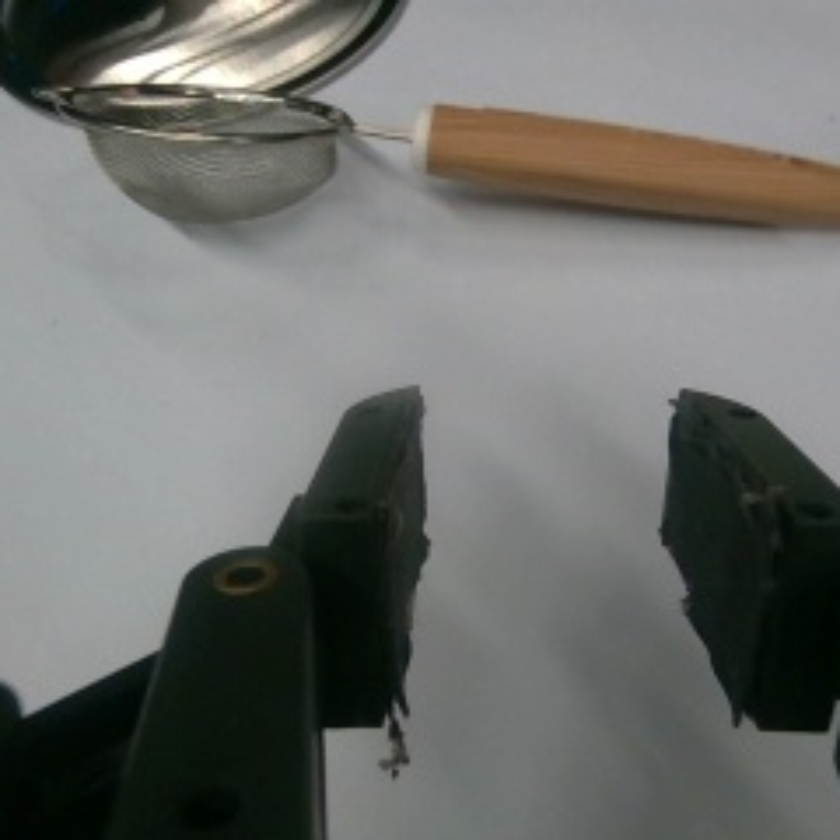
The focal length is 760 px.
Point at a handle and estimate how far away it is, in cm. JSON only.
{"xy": [582, 162], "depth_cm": 18.4}
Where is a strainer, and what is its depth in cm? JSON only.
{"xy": [218, 155], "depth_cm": 16.9}
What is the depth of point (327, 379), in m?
0.184
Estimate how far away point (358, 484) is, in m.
0.080
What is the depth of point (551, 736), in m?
0.145
